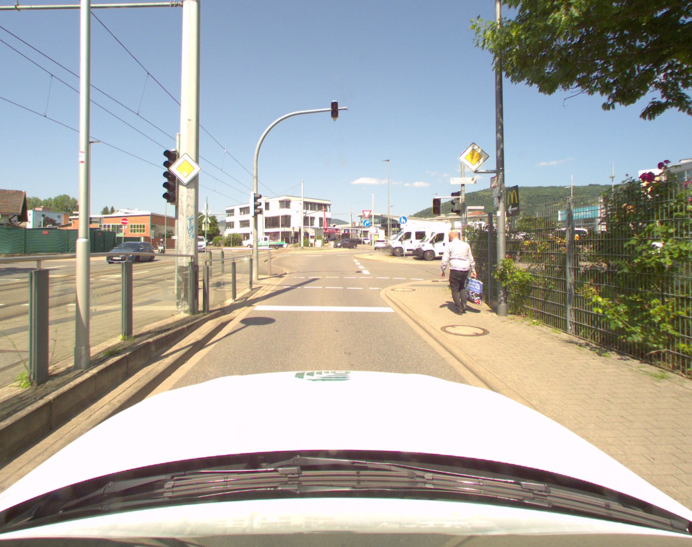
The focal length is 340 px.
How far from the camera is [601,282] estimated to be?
505 centimetres

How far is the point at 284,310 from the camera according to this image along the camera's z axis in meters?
7.52

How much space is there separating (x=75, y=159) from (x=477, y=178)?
1102 centimetres

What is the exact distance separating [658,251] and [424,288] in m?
7.18

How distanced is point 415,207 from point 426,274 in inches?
418

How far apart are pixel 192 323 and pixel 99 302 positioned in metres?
3.42

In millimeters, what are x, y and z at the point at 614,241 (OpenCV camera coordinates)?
(3479, -438, 4781)

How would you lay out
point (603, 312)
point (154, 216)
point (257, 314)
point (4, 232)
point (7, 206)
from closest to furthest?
point (603, 312) < point (257, 314) < point (4, 232) < point (7, 206) < point (154, 216)

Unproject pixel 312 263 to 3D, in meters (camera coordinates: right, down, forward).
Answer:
(-2.26, -0.67, 22.48)

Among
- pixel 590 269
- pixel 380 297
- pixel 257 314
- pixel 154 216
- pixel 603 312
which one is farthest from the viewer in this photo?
pixel 154 216

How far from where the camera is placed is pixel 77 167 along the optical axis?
2.87 m

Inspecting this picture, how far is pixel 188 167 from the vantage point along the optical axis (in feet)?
19.1

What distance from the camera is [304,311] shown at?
7.42 m

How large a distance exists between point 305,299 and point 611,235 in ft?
20.6

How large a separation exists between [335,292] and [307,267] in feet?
28.5

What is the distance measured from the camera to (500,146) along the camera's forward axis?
6720 mm

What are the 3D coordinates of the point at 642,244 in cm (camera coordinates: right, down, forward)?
(348, -36, 436)

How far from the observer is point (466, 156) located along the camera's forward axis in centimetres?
671

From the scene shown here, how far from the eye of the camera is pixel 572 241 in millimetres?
5493

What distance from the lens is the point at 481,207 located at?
22408 mm

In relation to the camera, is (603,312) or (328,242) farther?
(328,242)

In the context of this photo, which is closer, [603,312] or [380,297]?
[603,312]

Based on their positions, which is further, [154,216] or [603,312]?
[154,216]
